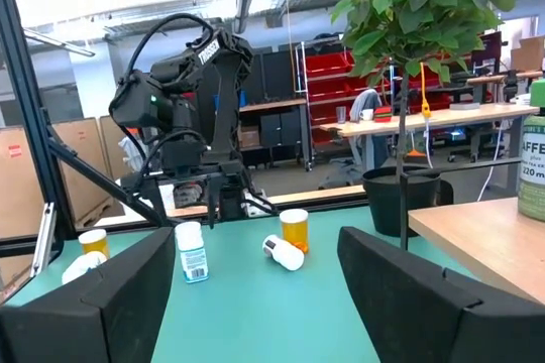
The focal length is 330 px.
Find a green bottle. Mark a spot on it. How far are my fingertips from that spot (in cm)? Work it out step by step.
Where the fingertips would meet: at (256, 238), depth ≈ 10.9 cm
Green bottle: at (529, 183), depth ≈ 21.7 cm
Forward = object depth - fingertip depth = 21.7 - 10.9 = 10.8 cm
Right of the fingertips ≈ 19.4 cm
Down from the fingertips ≈ -1.8 cm
Straight-line distance = √(forward² + right² + down²) = √(10.8² + 19.4² + (-1.8)²) = 22.3 cm
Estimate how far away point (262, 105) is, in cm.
399.2
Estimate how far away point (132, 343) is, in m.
0.07
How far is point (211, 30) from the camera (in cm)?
60.0
